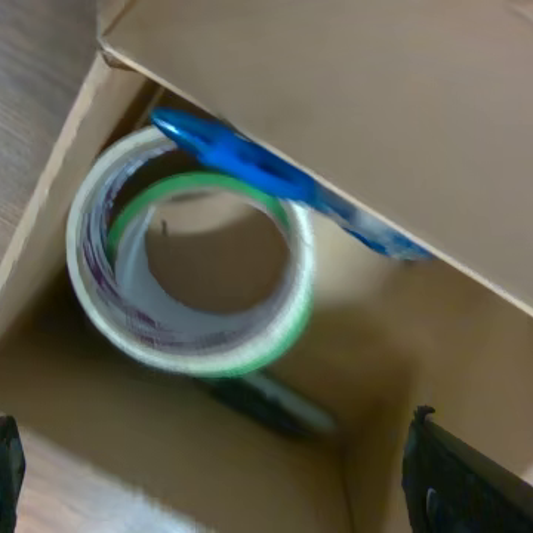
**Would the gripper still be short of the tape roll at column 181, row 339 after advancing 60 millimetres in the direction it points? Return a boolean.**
True

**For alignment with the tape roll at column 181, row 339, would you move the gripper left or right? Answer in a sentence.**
The lateral correction needed for the tape roll at column 181, row 339 is to the left.

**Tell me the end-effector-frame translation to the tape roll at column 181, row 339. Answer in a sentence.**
Measured from the fingertips in the gripper frame, the tape roll at column 181, row 339 lies 14 millimetres left, 37 millimetres down and 92 millimetres forward.

